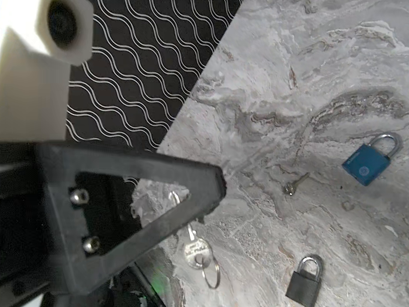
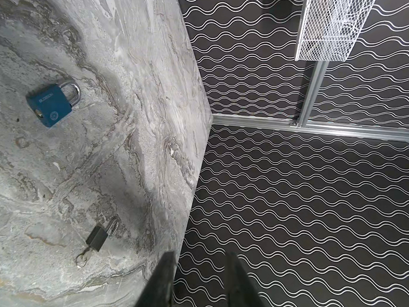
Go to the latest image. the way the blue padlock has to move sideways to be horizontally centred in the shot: right.
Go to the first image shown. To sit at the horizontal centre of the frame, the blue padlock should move left.
